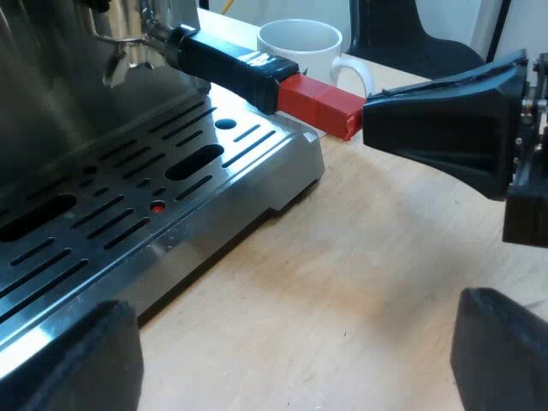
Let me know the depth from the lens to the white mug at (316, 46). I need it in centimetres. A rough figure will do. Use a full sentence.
Looking through the camera, the white mug at (316, 46) is about 52 centimeters away.
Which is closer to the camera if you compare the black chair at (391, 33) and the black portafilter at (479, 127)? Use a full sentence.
Weighing the black chair at (391, 33) against the black portafilter at (479, 127) for camera distance, the nearer is the black portafilter.
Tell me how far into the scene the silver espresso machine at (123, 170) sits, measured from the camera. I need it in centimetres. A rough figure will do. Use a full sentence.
The range from the camera to the silver espresso machine at (123, 170) is 38 centimeters.
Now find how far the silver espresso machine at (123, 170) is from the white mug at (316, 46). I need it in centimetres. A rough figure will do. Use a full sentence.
The 3D distance between the white mug at (316, 46) and the silver espresso machine at (123, 170) comes to 25 centimeters.
